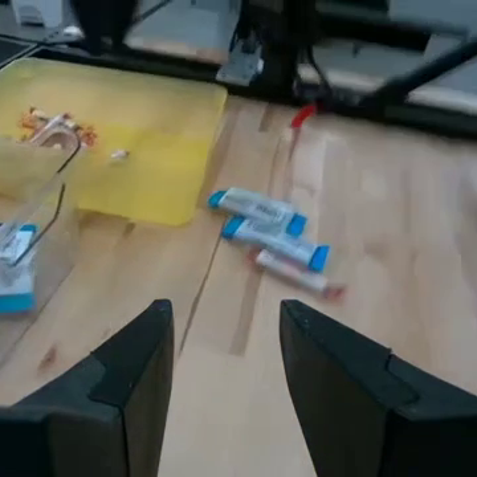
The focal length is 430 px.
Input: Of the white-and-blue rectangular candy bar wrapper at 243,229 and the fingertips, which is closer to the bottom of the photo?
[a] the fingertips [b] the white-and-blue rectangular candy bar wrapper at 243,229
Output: [a] the fingertips
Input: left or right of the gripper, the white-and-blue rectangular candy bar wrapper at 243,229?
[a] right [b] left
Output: [a] right
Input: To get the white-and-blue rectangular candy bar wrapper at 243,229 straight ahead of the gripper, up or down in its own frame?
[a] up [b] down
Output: [b] down
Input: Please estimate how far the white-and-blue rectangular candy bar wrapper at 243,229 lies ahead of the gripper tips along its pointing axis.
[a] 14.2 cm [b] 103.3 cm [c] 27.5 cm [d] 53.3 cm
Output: [c] 27.5 cm
